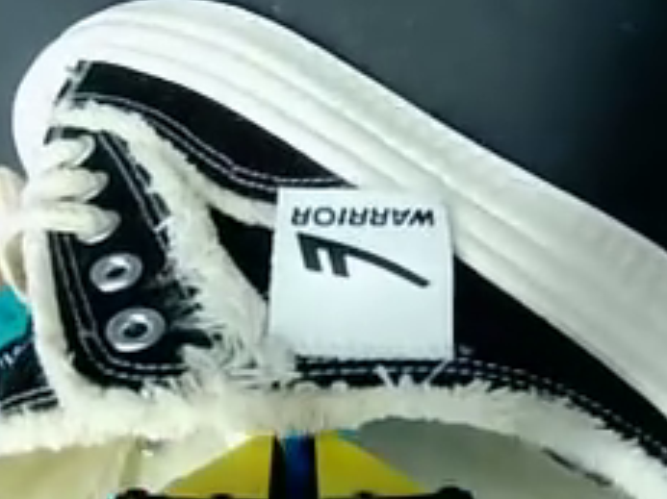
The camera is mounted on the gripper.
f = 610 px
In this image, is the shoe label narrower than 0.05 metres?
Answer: Yes
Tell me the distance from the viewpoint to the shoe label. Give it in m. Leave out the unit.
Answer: 0.114
